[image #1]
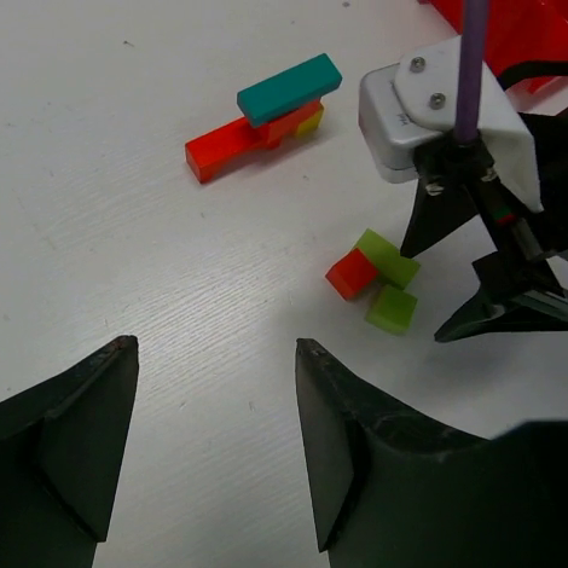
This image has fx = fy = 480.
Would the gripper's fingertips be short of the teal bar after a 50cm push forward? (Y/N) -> N
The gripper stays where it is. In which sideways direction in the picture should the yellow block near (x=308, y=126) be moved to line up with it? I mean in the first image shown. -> Left
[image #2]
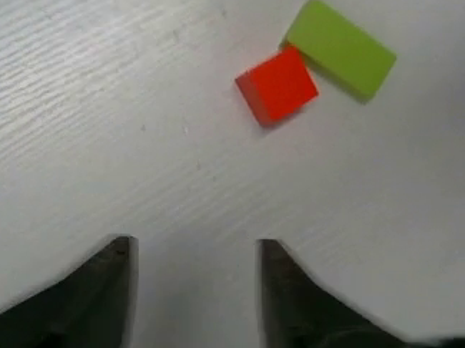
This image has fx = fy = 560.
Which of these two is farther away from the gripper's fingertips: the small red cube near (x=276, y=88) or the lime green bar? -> The lime green bar
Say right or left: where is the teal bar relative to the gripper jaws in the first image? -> Right
